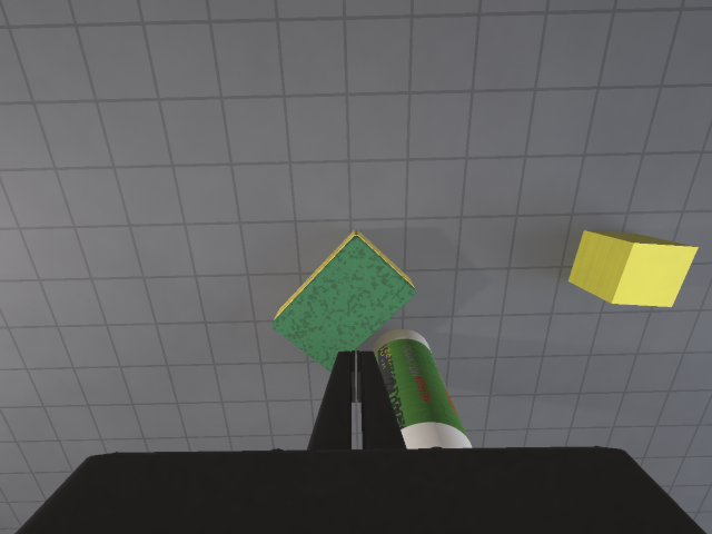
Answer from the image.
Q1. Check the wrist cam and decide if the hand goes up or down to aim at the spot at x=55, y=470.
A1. Down.

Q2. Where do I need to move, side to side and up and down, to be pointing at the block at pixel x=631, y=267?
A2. 6.9 in to the right, 0.9 in up.

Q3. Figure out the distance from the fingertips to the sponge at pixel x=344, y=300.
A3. 3.2 in.

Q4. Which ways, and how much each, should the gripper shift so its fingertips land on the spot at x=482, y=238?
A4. 3.8 in to the right, 1.3 in up, 4.3 in forward.

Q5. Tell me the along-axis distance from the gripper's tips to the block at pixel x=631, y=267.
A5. 2.6 in.

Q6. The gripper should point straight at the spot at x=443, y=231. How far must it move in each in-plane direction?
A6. 2.6 in to the right, 1.5 in up.

